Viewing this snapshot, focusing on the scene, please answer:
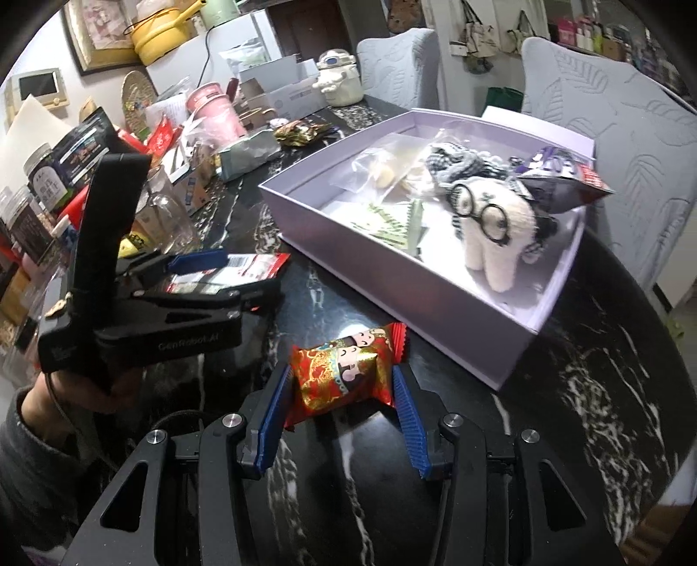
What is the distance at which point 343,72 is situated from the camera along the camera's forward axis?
47.4cm

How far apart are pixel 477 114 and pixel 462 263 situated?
87.17 inches

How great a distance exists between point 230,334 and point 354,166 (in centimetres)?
18.4

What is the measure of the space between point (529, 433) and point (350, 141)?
27.3cm

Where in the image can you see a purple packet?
(562, 183)

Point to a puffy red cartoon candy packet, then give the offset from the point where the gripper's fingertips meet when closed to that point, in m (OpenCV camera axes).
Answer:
(344, 375), offset (0.000, -0.002, -0.015)

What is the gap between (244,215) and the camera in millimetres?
303

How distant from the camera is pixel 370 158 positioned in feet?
0.72

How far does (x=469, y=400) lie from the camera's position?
0.12m

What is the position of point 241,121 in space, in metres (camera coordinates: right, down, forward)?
(-0.205, -0.354, 0.428)

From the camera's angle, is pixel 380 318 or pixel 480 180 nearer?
pixel 480 180

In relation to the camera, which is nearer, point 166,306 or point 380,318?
point 166,306

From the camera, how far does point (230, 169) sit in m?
0.38

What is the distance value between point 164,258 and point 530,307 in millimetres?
272

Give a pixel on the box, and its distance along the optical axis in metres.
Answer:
[392, 288], 0.146 metres

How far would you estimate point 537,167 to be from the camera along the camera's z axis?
4.48 inches

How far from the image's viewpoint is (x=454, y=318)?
0.384 feet

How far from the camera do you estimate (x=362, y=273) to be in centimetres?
16.3

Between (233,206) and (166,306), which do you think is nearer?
(166,306)

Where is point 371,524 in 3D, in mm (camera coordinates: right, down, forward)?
(14, 112, 97)
